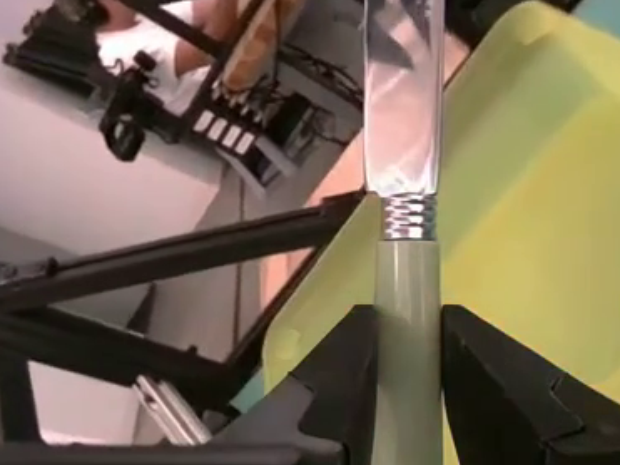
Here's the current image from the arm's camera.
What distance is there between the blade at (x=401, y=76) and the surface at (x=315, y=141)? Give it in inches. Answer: 65 inches
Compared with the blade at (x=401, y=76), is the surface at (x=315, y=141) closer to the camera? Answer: No.
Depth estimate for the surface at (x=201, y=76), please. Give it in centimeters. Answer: Somewhere near 171 centimeters.
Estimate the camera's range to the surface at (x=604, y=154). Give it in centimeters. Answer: Looks like 25 centimeters.
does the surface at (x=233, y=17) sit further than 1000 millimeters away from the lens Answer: Yes.
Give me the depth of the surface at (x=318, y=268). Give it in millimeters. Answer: It's 331 millimeters away.
